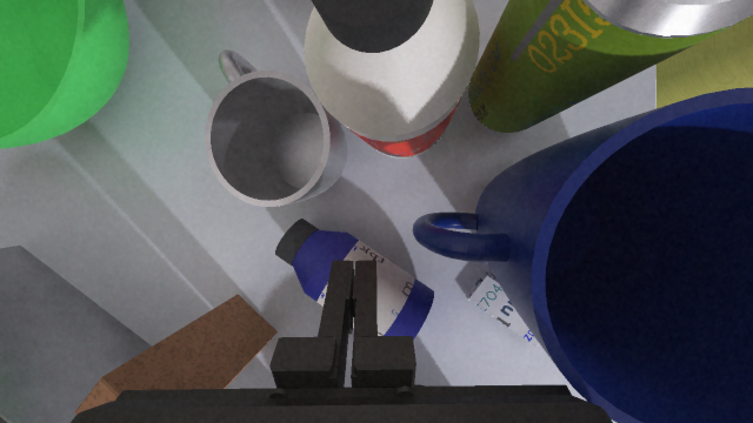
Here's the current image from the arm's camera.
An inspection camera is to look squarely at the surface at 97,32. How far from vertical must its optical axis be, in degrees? about 80°
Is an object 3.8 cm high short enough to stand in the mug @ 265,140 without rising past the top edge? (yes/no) yes
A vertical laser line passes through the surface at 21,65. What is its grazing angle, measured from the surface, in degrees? about 51°
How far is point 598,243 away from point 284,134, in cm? about 22.1 cm
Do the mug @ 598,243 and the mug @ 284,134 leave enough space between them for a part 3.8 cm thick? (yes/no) yes
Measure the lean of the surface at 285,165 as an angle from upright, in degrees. about 90°
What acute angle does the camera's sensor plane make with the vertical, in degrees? about 80°
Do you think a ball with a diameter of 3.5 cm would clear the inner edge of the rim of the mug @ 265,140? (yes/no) yes
